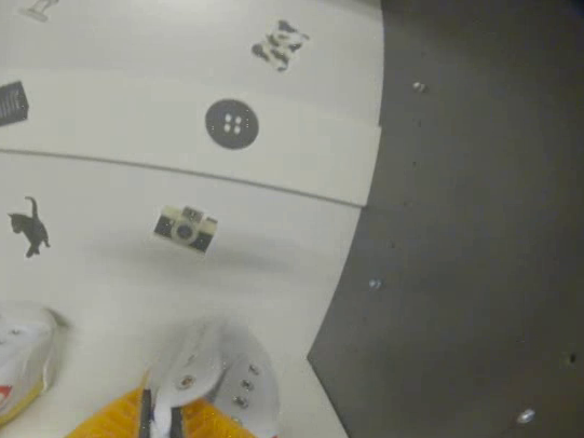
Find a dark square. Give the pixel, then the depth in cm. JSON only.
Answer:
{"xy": [5, 105], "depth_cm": 18.2}

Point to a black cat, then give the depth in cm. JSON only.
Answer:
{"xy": [30, 227], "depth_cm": 20.6}

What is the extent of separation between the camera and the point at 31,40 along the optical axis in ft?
0.589

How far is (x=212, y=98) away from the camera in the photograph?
0.231 m

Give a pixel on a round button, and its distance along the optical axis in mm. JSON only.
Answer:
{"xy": [231, 124], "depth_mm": 237}

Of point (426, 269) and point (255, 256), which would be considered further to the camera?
point (255, 256)

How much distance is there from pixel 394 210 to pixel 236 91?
14.1cm

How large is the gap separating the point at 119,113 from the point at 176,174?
0.208 feet

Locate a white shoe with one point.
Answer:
[222,375]

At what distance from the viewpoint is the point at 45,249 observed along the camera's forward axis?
8.37 inches

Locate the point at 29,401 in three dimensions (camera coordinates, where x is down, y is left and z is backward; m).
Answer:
(0.126, 0.146, -0.139)

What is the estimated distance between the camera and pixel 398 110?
245 millimetres

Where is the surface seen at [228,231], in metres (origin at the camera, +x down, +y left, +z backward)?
(0.010, 0.045, -0.250)

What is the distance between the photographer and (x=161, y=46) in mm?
214

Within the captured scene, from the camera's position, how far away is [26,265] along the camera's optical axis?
0.687ft

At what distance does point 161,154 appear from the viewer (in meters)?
0.226

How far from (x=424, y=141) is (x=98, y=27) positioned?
238mm

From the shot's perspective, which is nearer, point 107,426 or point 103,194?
point 107,426

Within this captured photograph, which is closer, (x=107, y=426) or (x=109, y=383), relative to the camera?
(x=107, y=426)

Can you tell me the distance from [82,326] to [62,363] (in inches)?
1.66

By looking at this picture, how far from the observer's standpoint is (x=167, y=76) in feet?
0.718
